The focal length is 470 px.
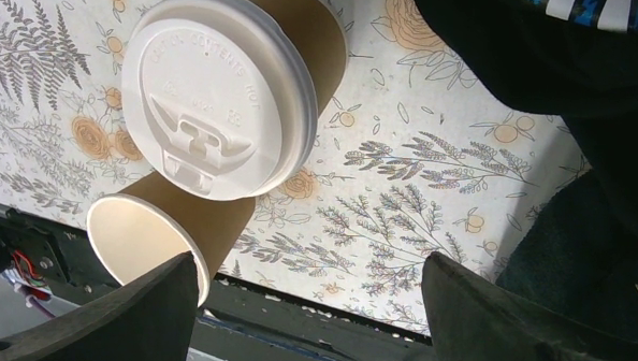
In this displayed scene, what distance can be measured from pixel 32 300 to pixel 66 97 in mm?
358

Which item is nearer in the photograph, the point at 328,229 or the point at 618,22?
the point at 618,22

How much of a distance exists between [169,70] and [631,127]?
0.172 metres

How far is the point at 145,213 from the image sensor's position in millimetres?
254

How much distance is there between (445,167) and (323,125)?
7.7cm

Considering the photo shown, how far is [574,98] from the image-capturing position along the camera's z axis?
0.159 meters

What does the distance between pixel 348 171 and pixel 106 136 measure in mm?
208

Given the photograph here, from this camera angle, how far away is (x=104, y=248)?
11.42 inches

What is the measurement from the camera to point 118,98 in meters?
0.348

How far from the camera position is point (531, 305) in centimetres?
9.6

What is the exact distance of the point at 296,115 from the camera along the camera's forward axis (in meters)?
0.180

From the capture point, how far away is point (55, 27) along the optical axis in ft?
1.103

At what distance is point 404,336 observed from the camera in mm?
361

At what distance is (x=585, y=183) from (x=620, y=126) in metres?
0.038

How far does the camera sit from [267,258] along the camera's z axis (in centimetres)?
37.5

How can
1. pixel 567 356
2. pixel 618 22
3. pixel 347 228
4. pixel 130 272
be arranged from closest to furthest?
pixel 567 356
pixel 618 22
pixel 130 272
pixel 347 228

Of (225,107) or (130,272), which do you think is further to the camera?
(130,272)

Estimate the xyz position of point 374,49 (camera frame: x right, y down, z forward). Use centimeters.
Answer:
(3.0, -7.0, 25.4)

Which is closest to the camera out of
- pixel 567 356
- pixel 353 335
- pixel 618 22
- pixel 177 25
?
pixel 567 356

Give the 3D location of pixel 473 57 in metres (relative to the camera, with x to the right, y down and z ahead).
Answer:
(0.057, -0.045, 0.173)

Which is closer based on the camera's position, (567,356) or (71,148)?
(567,356)

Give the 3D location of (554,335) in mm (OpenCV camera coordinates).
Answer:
(41, 27, 79)

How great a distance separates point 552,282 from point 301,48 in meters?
0.148
